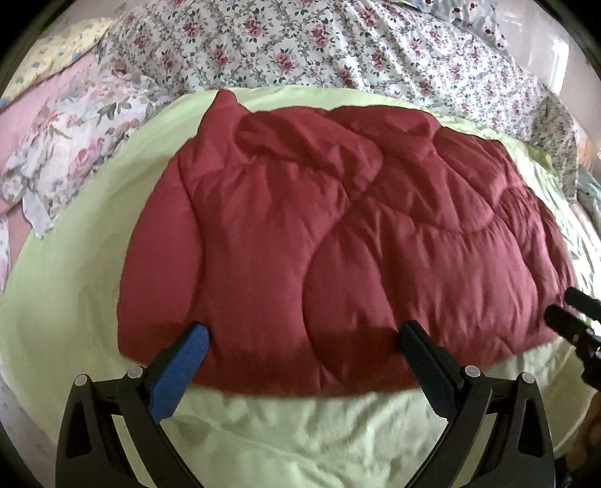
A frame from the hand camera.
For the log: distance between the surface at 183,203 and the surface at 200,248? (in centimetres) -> About 5.2 centimetres.
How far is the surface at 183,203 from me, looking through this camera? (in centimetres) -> About 18.5 centimetres.
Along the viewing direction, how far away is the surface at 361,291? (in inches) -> About 5.7 inches.
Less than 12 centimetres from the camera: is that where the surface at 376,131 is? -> No.
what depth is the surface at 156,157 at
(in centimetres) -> About 39.2 centimetres.
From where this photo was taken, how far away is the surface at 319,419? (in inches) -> About 7.2 inches.
